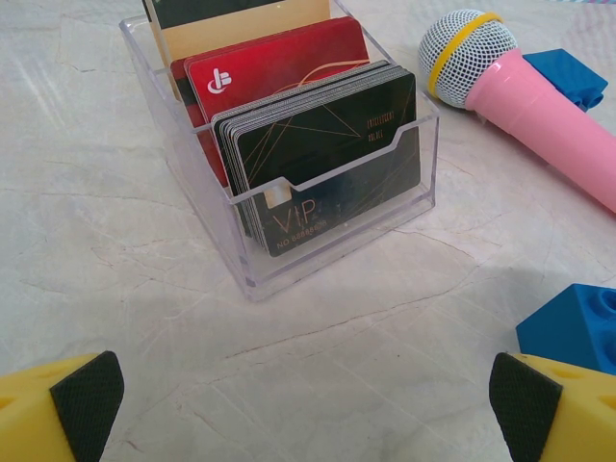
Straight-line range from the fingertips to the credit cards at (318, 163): 3.3 inches.
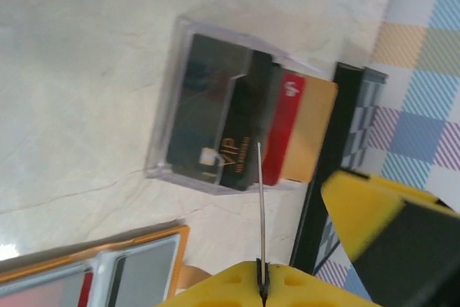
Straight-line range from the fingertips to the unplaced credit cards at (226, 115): 5.3 inches.
